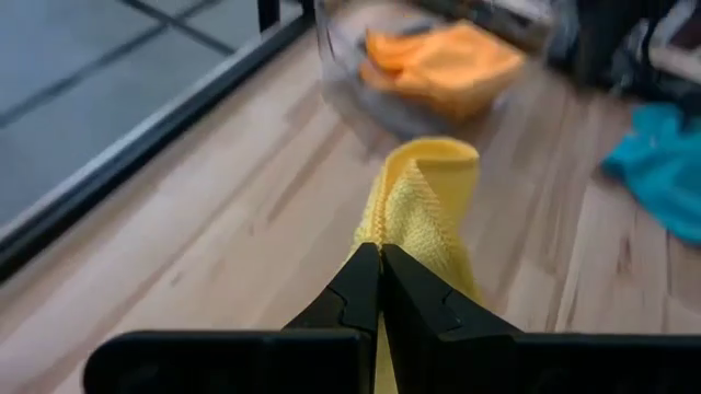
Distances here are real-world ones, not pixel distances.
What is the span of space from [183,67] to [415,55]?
5.323 ft

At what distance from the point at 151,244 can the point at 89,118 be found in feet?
5.020

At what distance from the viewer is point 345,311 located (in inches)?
2.54

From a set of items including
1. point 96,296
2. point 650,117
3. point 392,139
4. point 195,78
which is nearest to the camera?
point 96,296

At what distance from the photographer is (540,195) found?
1.247ft

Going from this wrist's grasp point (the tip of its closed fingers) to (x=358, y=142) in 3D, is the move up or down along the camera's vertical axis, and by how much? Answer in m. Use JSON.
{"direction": "up", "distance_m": 0.082}

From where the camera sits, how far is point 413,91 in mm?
382

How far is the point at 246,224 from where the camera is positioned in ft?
1.055

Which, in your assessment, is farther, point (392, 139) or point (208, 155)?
point (392, 139)

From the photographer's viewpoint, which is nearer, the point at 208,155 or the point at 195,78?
the point at 208,155

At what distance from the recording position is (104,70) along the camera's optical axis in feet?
5.300

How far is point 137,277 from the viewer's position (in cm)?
28.4

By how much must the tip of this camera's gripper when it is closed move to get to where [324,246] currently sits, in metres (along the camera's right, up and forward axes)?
(-0.035, -0.023, 0.210)

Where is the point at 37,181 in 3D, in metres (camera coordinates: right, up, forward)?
(-1.158, 0.070, 1.289)

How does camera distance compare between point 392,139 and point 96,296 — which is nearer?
point 96,296

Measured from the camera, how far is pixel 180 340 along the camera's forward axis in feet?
0.112

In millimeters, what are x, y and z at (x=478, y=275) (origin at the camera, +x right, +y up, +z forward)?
(113, -68, 321)

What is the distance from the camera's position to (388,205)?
0.434 feet

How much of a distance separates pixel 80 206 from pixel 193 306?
0.450ft

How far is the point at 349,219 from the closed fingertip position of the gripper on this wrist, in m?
0.228

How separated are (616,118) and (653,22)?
122 mm

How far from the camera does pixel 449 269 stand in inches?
4.99

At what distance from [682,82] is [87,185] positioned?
2.315 ft

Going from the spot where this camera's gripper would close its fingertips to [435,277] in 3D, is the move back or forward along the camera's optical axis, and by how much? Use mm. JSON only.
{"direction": "back", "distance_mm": 29}

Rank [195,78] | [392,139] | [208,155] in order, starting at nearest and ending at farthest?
[208,155] < [392,139] < [195,78]

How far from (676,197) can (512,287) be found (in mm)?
224

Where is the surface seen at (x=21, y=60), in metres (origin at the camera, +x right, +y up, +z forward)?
(-1.497, 0.630, 1.588)
